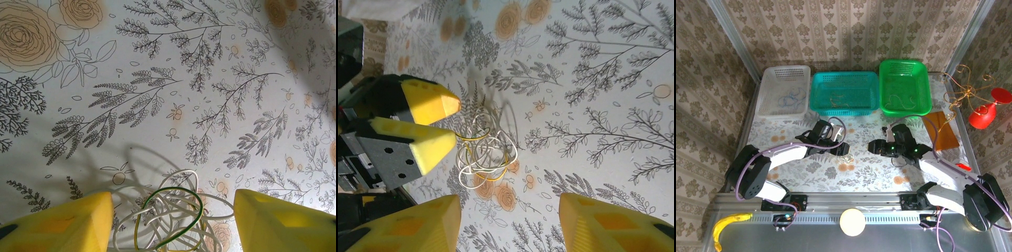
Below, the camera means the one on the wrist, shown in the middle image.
Say how much deeper the spot at (599, 103) sits than the spot at (433, 205). I need it in mm. 79 mm
How much is the distance from the spot at (535, 116) to the spot at (437, 89)? I need it in mm. 109 mm
Which sits closer to the camera, the spot at (612, 180) or the spot at (535, 116), in this frame? the spot at (612, 180)
Report the depth value at the spot at (437, 89). I need it in mm. 221 mm
